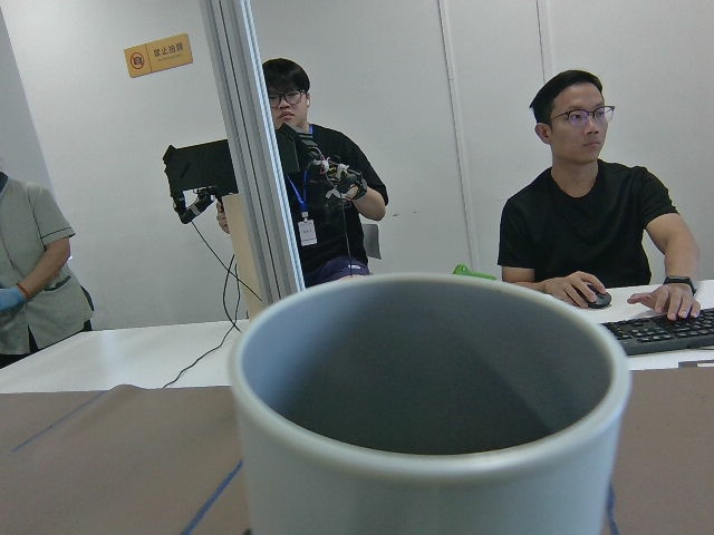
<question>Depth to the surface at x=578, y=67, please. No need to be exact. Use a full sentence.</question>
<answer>The range from the camera to the surface at x=578, y=67 is 2.3 m.</answer>
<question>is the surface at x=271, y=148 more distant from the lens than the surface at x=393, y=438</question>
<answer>Yes</answer>
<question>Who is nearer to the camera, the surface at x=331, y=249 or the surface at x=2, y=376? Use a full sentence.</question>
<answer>From the camera's viewpoint, the closer of the surface at x=331, y=249 and the surface at x=2, y=376 is the surface at x=2, y=376.</answer>
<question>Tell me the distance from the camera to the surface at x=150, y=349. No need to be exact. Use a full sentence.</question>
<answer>The camera is separated from the surface at x=150, y=349 by 1.5 m.</answer>
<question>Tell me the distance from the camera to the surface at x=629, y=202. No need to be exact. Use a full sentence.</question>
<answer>The range from the camera to the surface at x=629, y=202 is 1.4 m.</answer>
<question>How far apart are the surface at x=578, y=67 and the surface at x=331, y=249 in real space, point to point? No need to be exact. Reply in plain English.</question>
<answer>Straight-line distance, the surface at x=578, y=67 to the surface at x=331, y=249: 1.4 m.</answer>
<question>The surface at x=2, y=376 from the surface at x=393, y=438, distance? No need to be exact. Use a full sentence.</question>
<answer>The distance of the surface at x=2, y=376 from the surface at x=393, y=438 is about 1.7 m.</answer>
